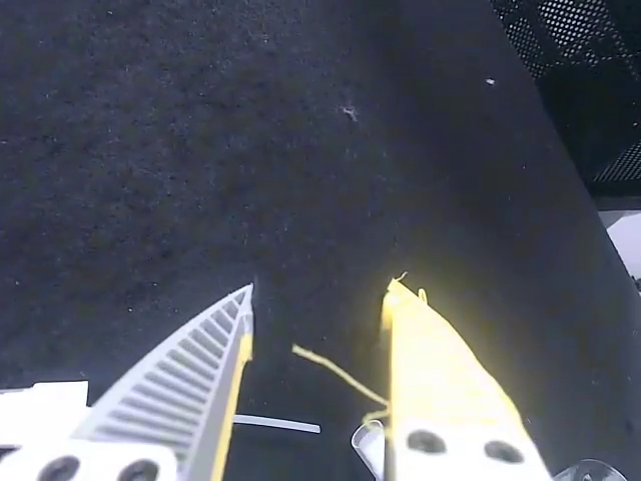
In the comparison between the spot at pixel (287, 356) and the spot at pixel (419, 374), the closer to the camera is the spot at pixel (419, 374).
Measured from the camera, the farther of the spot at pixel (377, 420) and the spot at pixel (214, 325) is the spot at pixel (377, 420).
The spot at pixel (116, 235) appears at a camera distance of nineteen centimetres.
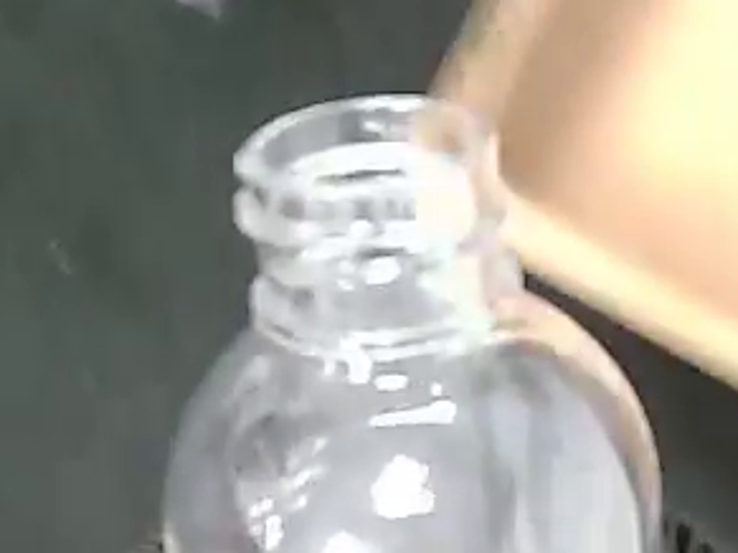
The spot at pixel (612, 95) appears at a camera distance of twenty-two centimetres.
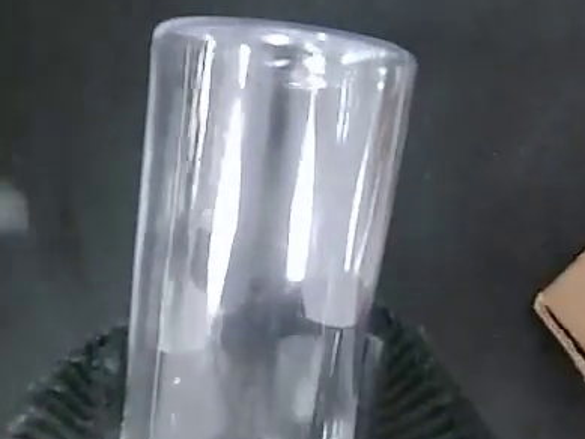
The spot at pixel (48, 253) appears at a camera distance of seventeen centimetres.
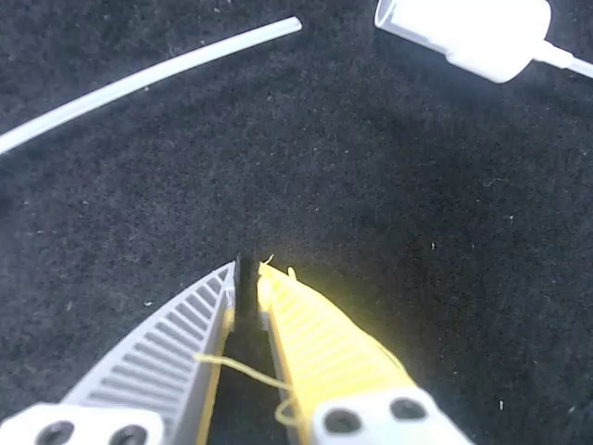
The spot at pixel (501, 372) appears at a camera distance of fourteen centimetres.
